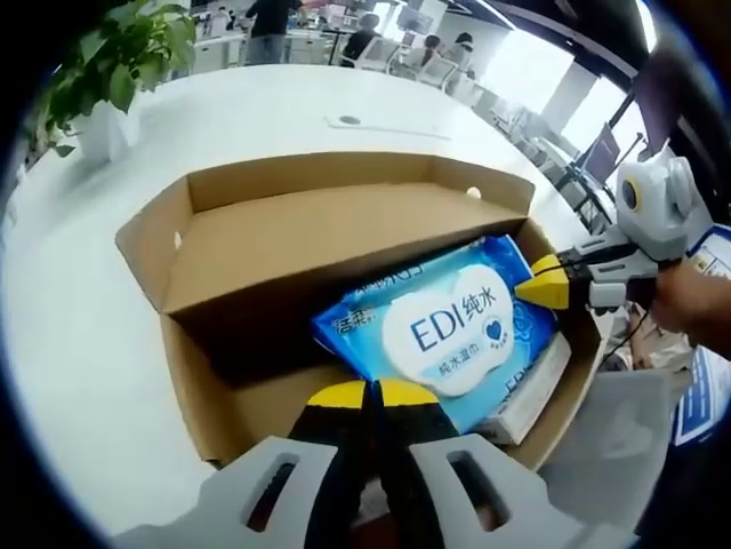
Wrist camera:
How much distance separates the camera from the surface at 452,78 (cm)?
Answer:
233.3 centimetres
Please tell me the depth of the surface at 514,105 as seen from the camera. (in cm)
Answer:
313.5 centimetres
Looking at this photo, would you say the surface at 504,343 is nearer to the camera than the surface at 222,452? Yes or no?
Answer:
No
please estimate depth for the surface at 483,285
(in cm)
Answer:
16.3 centimetres
Range to the surface at 424,254 (cm)?
Answer:
15.1 centimetres
At what distance from the camera does the surface at 210,436 appear (cm)?
Answer:
6.1 centimetres
